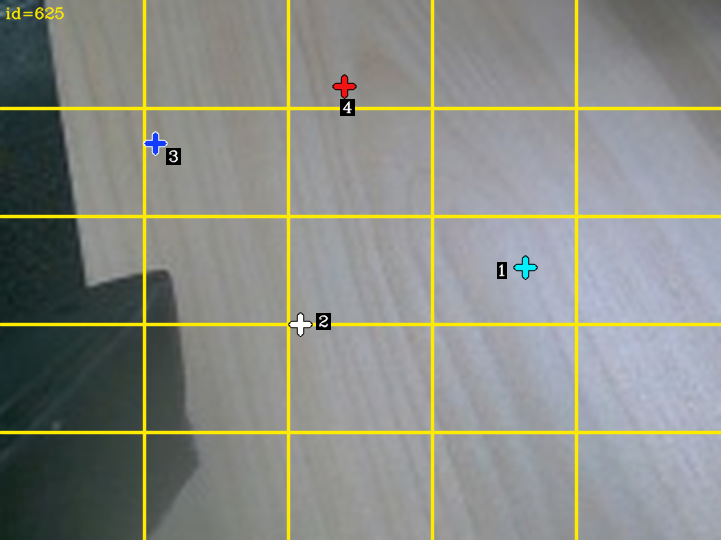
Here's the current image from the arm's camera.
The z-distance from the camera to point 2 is 17.1 centimetres.
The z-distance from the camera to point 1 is 16.4 centimetres.
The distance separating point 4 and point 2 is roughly 6.0 centimetres.
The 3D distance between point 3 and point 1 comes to 9.2 centimetres.
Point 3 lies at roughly 20.6 centimetres from the camera.
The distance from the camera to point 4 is 20.1 centimetres.
